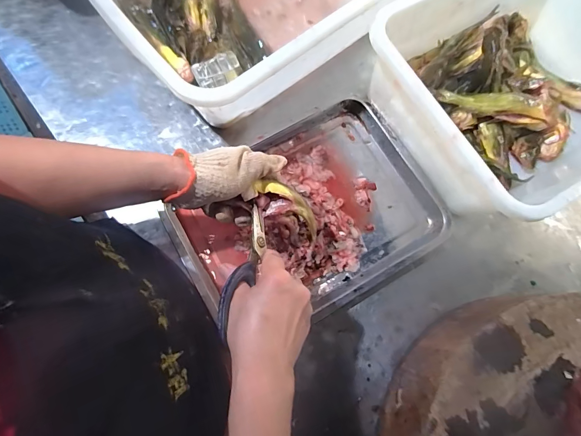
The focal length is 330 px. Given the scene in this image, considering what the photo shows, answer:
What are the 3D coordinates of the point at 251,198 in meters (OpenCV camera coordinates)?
(-0.042, -0.021, 0.346)

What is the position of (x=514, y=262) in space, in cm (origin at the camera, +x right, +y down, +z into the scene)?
(30.9, 6.1, 48.1)

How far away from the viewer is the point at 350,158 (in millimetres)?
497

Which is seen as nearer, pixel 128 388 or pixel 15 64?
pixel 128 388

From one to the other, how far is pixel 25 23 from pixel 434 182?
673mm

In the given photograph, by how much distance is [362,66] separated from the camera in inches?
20.65

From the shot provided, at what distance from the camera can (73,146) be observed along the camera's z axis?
286mm

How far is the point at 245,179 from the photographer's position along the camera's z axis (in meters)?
0.33

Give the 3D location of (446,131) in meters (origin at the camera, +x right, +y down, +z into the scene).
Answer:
(0.173, -0.097, 0.380)

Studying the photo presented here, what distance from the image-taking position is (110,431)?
163mm

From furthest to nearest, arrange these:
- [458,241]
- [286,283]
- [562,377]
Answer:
[458,241] > [562,377] > [286,283]

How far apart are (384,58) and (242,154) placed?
0.21 meters

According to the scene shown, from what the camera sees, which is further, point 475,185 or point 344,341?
point 344,341

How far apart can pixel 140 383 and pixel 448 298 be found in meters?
0.41

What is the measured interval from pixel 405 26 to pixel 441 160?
18.1 centimetres

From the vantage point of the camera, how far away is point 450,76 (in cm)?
49.8

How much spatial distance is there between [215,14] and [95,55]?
0.20m

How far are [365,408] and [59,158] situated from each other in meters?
0.43

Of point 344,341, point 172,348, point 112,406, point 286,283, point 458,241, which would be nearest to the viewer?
point 112,406

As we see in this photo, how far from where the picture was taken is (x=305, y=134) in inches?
19.35

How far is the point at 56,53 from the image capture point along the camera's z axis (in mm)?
486

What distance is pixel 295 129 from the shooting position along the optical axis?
48.7cm

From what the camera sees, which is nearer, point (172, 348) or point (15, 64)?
point (172, 348)
